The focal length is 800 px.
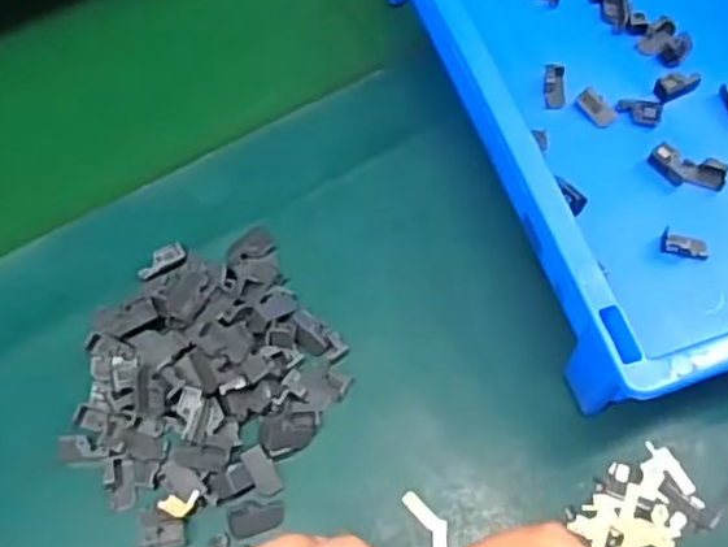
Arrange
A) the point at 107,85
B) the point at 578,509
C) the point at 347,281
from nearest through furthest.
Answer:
the point at 578,509, the point at 347,281, the point at 107,85

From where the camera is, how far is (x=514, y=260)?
14.82 inches

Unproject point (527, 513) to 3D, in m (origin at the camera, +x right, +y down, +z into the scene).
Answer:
(0.069, 0.102, 0.334)

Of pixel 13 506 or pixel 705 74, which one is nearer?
pixel 13 506

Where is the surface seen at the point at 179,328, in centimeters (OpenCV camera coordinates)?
(-8.1, 2.4, 35.6)

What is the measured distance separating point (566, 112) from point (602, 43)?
0.171 ft

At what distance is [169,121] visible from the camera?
1.630 feet

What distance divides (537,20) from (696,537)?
275 mm

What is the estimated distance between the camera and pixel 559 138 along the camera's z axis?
0.40 meters

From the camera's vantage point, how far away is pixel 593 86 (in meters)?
0.41

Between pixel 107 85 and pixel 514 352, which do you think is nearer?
pixel 514 352

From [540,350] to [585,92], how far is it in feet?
0.46

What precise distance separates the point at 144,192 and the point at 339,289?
111mm

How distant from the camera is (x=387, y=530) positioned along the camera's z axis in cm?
33.4

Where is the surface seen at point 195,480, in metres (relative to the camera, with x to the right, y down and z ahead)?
(-0.069, 0.085, 0.331)

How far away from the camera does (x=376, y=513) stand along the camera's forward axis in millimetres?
336

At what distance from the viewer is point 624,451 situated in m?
0.34

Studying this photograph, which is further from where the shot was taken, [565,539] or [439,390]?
[439,390]

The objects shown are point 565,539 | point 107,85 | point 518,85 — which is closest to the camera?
point 565,539

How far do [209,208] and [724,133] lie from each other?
260 millimetres

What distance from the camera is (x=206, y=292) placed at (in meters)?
0.36

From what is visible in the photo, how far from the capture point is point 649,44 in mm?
423
